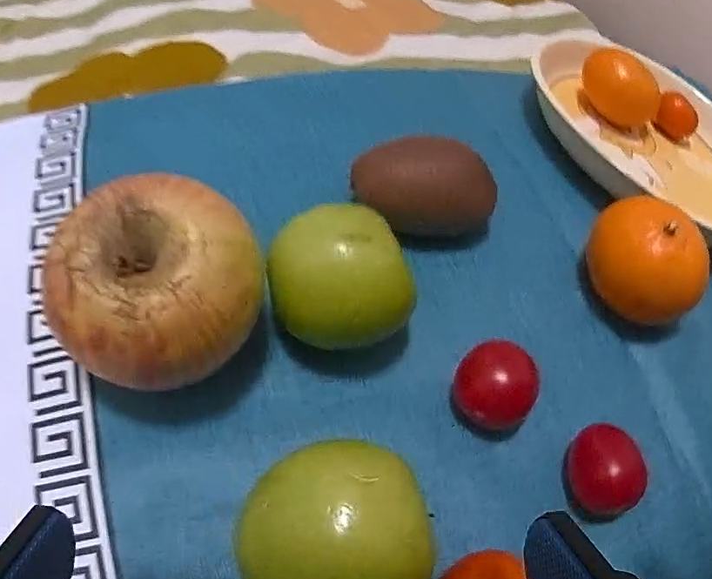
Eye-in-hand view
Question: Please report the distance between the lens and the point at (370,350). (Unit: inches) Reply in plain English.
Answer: The range from the camera to the point at (370,350) is 8.1 inches.

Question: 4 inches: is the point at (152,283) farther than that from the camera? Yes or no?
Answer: Yes

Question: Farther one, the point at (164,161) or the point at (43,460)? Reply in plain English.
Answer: Comparing the point at (164,161) with the point at (43,460), the object at greater depth is the point at (164,161).

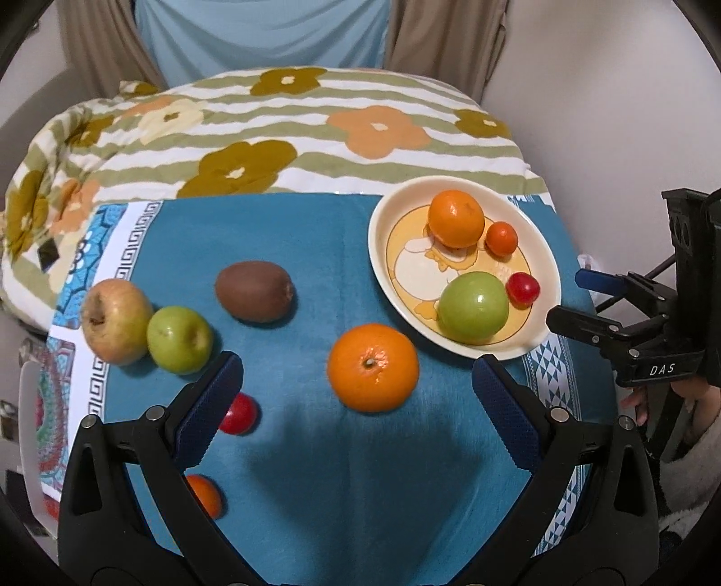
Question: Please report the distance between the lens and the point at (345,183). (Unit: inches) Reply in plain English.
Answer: The range from the camera to the point at (345,183) is 23.1 inches.

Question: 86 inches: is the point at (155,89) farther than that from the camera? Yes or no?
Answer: No

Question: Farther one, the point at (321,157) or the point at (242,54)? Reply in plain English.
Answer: Comparing the point at (321,157) with the point at (242,54), the object at greater depth is the point at (242,54).

